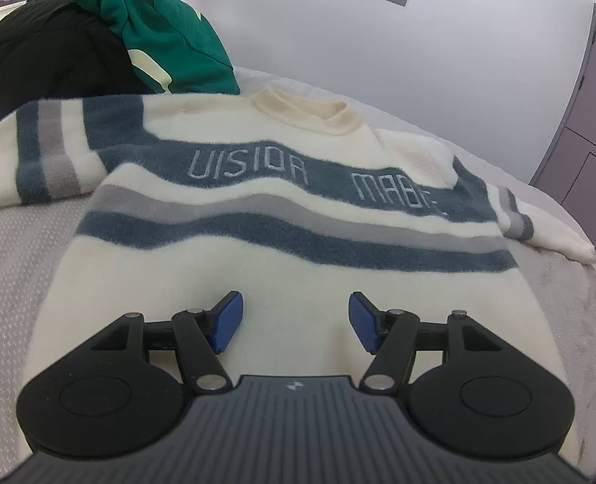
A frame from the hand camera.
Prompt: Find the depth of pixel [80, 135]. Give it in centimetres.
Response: 26.3 cm

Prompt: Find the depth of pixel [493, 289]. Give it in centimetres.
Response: 24.4 cm

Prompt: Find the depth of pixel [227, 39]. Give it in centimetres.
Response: 152.6 cm

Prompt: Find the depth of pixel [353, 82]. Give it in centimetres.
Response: 147.5 cm

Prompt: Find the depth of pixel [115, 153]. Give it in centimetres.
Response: 24.9 cm

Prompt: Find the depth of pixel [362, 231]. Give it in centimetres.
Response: 25.8 cm

